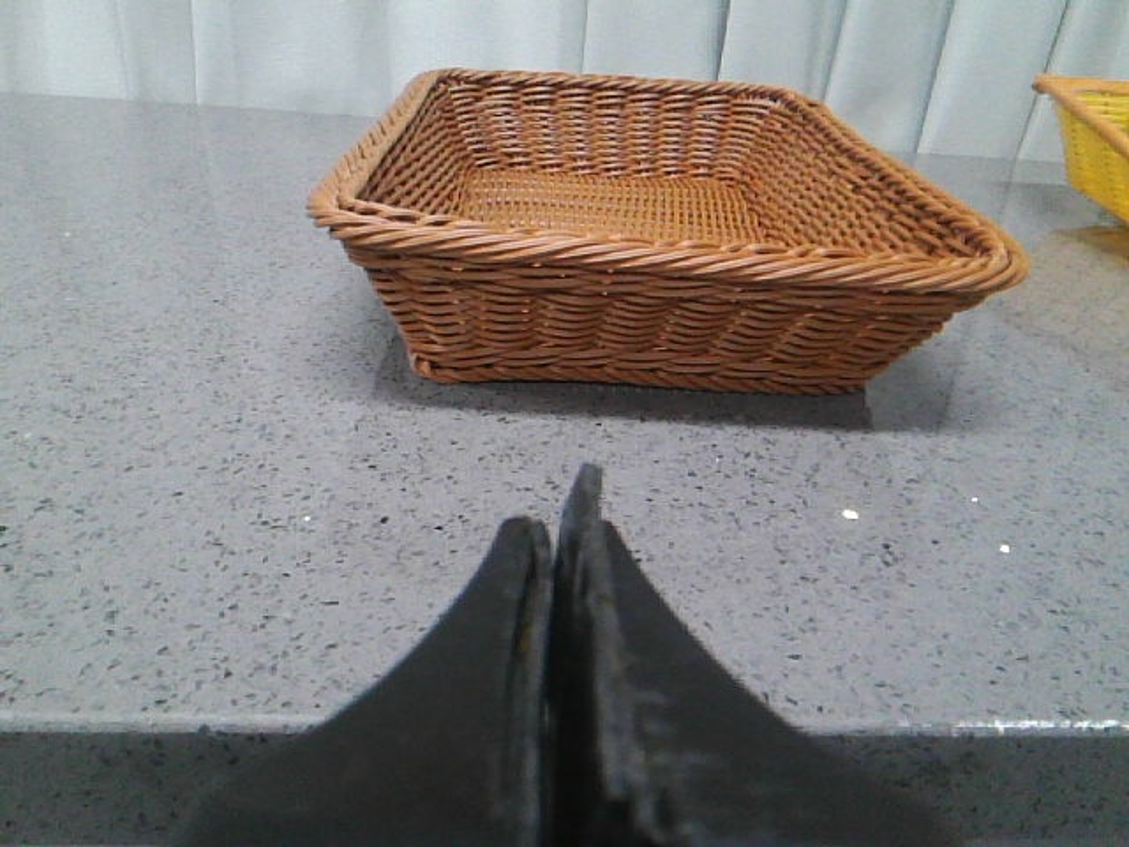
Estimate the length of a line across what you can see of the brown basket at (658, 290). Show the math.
Real span ≈ 23.4 cm
Edges: (314, 221), (1017, 244)
Apparent span = √((1017 - 314)² + (244 - 221)²) = 703 px
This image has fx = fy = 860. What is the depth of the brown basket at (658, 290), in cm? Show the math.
Depth = focal length · real span / apparent span = 860 · 23.4 / 703 = 28.6 cm
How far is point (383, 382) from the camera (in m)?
0.314
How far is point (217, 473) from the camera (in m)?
0.256
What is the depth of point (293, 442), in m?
0.275
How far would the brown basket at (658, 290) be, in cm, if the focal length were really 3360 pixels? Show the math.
Depth = focal length · real span / apparent span = 3360 · 23.4 / 703 = 111.8 cm
